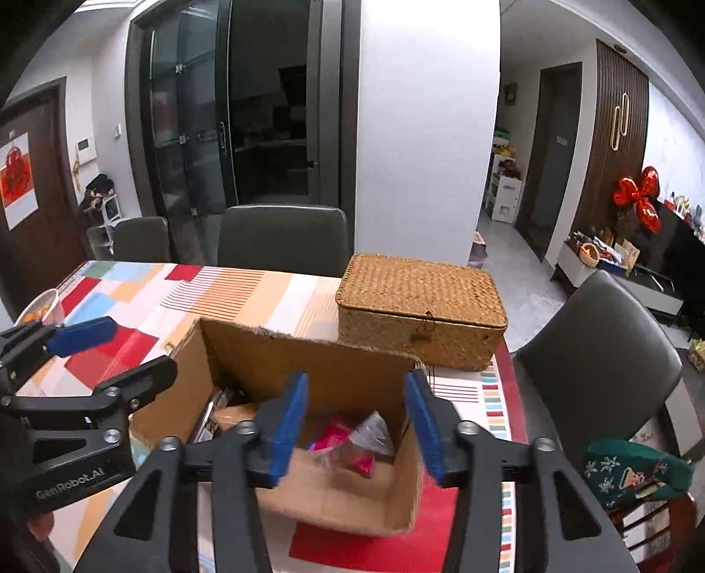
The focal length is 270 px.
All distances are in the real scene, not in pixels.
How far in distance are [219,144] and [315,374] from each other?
1.537 meters

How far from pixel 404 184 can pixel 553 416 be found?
1092mm

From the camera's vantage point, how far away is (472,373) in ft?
1.294

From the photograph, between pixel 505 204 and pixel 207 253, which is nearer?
pixel 207 253

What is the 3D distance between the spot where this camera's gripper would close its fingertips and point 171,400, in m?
0.209

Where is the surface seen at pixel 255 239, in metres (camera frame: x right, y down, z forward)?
(-0.274, -0.172, 0.685)

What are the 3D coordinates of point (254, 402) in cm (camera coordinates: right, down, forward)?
(-13.4, 12.9, 32.2)

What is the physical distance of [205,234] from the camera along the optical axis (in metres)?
1.641

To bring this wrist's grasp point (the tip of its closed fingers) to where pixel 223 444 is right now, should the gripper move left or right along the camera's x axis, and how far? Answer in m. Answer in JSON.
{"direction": "left", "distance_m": 0.038}

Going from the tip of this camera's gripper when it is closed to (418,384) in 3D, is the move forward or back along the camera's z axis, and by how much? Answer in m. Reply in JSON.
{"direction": "back", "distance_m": 0.027}

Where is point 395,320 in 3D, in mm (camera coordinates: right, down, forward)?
(53, 23, 369)

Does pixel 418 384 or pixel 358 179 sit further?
pixel 358 179

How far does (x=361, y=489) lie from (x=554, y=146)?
3262 mm

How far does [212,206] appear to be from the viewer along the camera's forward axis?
1.491 meters

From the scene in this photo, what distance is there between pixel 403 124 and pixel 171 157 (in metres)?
1.462

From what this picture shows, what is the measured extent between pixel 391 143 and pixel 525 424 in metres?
1.146

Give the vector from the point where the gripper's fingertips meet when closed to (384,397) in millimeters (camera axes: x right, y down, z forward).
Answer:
(27, 61, 141)

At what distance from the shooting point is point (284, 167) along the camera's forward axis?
58.31 inches

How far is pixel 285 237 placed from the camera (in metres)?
0.675

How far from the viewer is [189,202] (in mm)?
1484

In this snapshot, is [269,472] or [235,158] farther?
[235,158]

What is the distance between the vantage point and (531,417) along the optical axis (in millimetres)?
569

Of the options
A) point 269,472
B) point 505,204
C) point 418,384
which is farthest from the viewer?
point 505,204

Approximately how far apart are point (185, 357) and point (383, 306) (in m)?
0.258

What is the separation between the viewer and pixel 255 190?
1542 mm

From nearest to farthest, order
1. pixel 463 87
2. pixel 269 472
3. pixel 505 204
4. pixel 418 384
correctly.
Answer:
pixel 269 472 < pixel 418 384 < pixel 463 87 < pixel 505 204

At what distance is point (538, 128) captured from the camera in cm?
207.3
